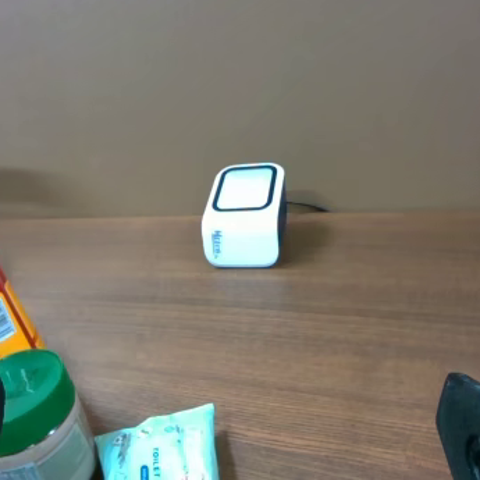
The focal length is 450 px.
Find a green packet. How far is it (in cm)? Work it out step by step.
Pixel: (164, 450)
Edges: (98, 448), (213, 441)
Size in pixels = sqrt((213 - 98)^2 + (448 - 441)^2) = 115 px
True size: about 7.3 cm
Distance from the camera = focal length * true size / size in pixels = 450 * 7.3 / 115 = 28.6 cm
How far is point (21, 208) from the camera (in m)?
0.814
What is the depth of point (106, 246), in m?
0.648
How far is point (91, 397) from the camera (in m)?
0.373
